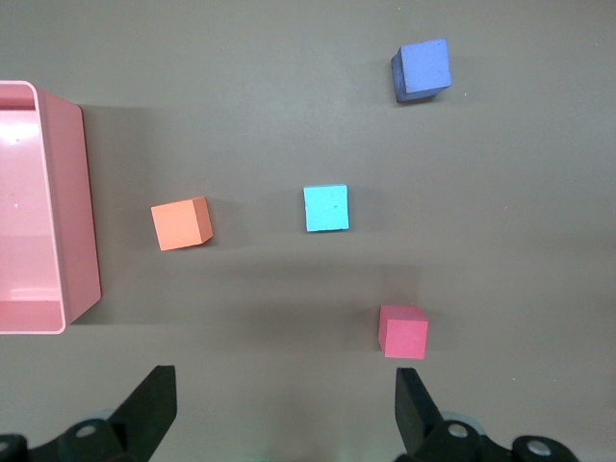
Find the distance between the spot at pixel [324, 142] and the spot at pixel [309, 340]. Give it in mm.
310mm
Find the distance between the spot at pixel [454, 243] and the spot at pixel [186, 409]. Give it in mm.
517mm
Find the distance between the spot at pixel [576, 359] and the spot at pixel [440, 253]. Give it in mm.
291mm
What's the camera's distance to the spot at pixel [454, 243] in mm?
571mm
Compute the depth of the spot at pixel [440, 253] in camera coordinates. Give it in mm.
574mm
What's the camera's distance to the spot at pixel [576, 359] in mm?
601mm
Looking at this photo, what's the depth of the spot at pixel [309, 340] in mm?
600mm
